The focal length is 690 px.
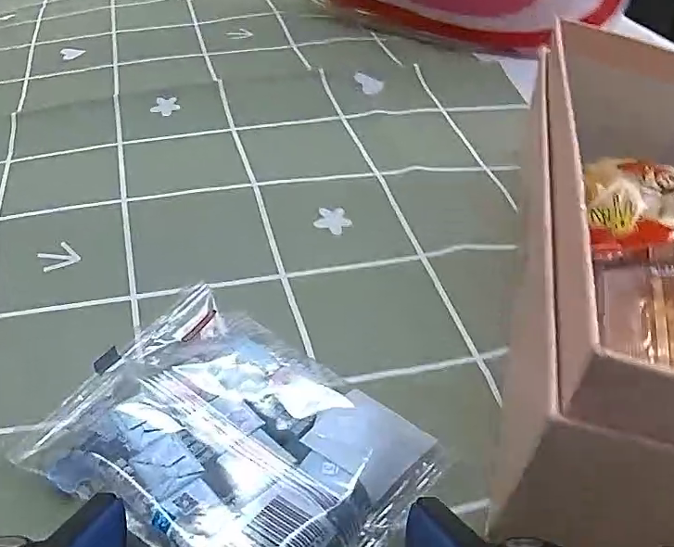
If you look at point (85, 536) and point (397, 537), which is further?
point (397, 537)

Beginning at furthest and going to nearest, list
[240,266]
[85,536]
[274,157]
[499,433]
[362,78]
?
[362,78] > [274,157] > [240,266] > [499,433] > [85,536]

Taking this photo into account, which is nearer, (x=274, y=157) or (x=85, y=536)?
(x=85, y=536)

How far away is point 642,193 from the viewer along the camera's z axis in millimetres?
236

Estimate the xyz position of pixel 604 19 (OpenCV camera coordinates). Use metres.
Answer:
(0.157, -0.149, 0.362)

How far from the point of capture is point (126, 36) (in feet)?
1.262

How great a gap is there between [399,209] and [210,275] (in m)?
0.078

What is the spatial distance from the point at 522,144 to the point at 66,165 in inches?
7.88

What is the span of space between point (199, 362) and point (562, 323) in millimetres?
88

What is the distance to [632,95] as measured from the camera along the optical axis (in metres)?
0.268

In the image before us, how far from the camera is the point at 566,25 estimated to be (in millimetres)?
261

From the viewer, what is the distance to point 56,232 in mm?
238

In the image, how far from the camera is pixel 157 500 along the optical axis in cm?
14.1

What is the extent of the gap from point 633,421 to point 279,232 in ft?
0.500

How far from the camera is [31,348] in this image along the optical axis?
0.196m

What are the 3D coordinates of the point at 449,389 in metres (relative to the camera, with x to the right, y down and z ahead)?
(0.033, 0.033, 0.198)

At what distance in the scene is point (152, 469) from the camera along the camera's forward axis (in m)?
0.141

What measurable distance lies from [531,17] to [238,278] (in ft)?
0.825

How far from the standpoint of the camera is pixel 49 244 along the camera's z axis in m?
0.233

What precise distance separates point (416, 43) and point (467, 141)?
4.28 inches

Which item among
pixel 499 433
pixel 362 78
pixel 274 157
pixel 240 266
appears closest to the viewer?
pixel 499 433

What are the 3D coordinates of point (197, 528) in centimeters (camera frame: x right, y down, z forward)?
(-2.9, 5.5, 13.9)

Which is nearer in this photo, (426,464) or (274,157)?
(426,464)
